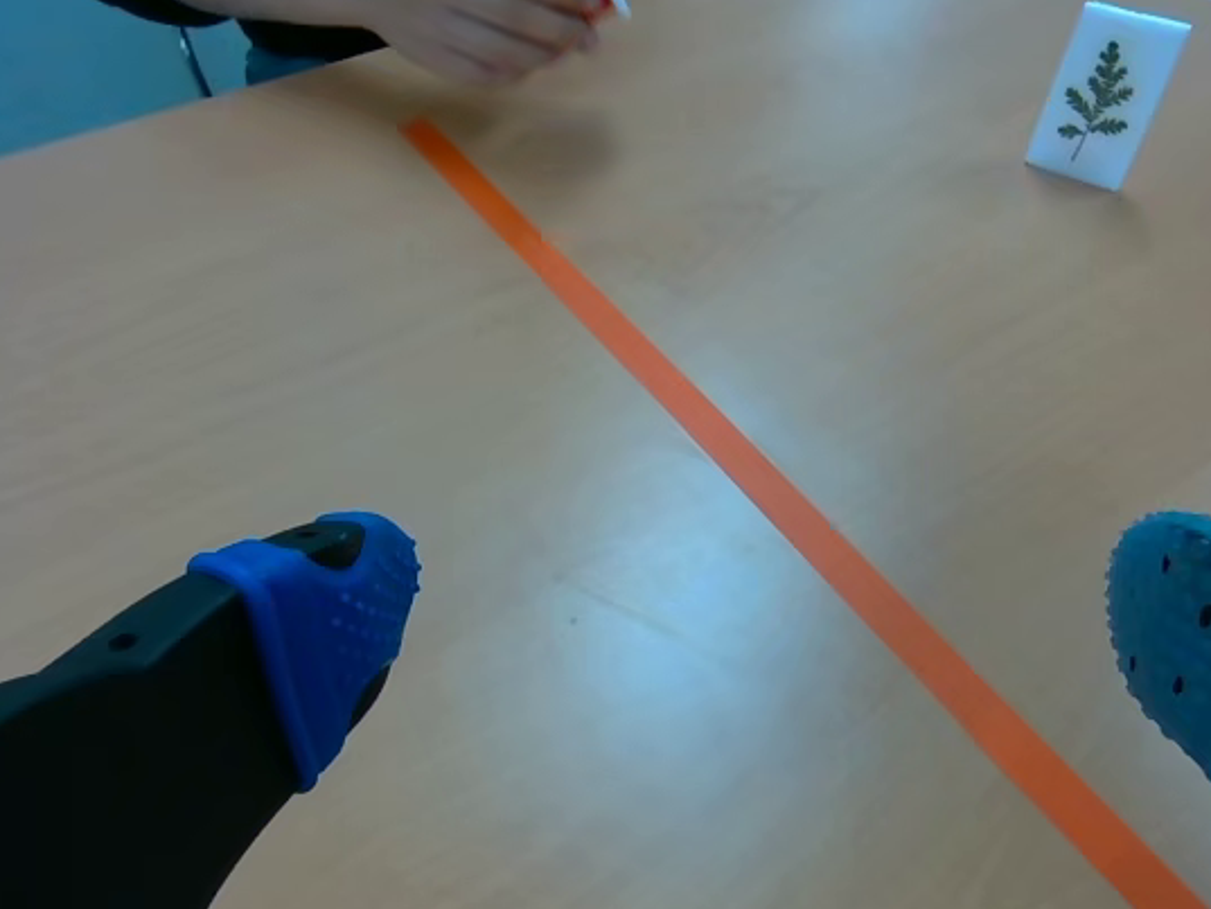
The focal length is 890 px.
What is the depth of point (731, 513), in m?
0.371
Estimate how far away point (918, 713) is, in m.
0.321
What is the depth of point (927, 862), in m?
0.289
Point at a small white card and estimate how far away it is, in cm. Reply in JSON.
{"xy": [1108, 93], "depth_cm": 48.9}
